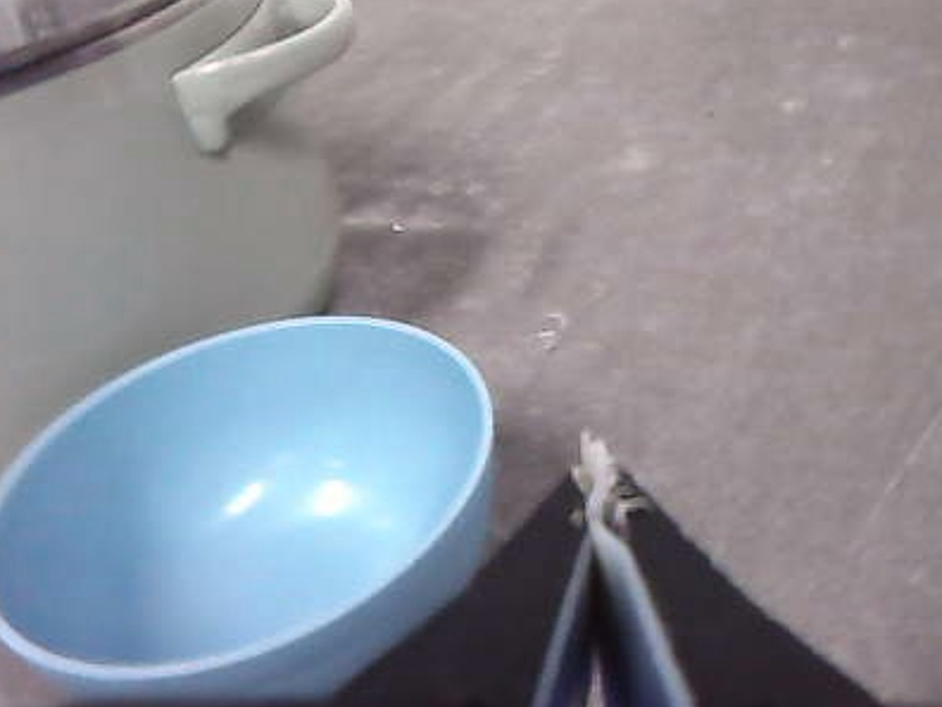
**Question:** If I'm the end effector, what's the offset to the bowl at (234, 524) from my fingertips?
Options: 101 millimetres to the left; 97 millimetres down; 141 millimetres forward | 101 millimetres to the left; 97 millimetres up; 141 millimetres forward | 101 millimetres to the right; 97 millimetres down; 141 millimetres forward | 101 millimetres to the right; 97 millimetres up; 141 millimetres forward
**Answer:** 101 millimetres to the left; 97 millimetres down; 141 millimetres forward

